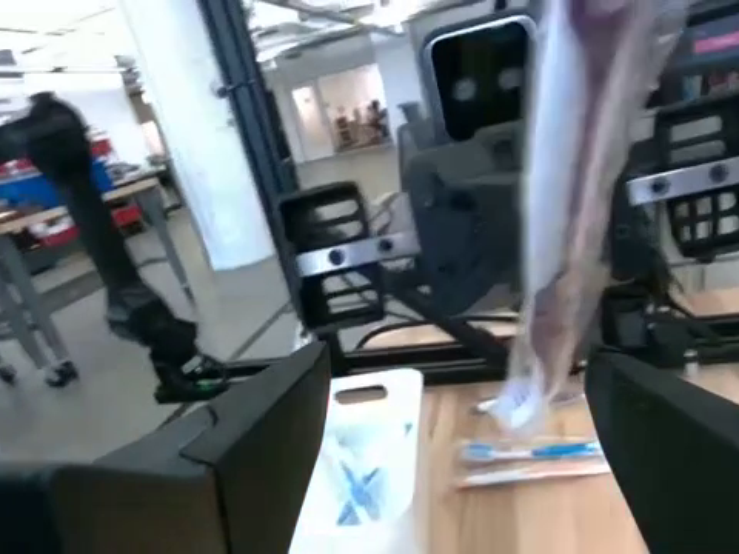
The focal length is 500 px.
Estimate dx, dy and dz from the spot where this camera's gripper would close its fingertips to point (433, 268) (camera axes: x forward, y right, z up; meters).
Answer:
(0.068, 0.003, 0.022)

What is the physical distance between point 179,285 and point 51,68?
2.572 m

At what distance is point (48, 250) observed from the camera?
11.895ft

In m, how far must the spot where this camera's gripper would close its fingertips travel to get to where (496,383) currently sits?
0.494

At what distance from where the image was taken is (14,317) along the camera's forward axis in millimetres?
2944

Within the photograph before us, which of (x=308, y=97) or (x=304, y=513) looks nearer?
(x=304, y=513)

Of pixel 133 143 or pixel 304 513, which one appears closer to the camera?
pixel 304 513

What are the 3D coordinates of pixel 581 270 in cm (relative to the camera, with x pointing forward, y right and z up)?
(9.9, 4.3, 0.1)

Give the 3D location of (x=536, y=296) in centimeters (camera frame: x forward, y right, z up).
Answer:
(10.5, 3.6, -0.4)

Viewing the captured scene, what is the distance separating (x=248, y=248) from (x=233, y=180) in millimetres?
585

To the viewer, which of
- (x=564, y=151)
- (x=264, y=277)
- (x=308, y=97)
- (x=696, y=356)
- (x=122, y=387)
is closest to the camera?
(x=564, y=151)

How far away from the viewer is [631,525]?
357 millimetres

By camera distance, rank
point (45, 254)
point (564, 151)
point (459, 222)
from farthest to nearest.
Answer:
point (45, 254)
point (459, 222)
point (564, 151)

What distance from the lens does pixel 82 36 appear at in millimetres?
4809

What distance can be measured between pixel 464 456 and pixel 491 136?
37.5cm

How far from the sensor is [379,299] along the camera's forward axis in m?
0.206

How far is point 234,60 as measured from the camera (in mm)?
521

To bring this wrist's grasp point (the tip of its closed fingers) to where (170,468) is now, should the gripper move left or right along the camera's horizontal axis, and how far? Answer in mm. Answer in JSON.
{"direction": "left", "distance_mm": 43}

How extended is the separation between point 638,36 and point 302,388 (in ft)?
0.249

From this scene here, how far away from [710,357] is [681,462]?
53.5 centimetres

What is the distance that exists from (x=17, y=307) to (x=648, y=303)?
333.8cm

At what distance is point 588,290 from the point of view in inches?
4.24

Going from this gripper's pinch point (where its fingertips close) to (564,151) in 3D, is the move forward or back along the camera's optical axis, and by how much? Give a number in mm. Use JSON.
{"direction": "back", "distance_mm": 29}

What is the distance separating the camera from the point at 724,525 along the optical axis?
2.41 inches

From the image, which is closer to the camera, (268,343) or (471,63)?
(471,63)

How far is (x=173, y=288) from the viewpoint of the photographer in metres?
4.130

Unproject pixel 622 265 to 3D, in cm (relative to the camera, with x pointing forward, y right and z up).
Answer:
(16.8, 8.9, 0.4)
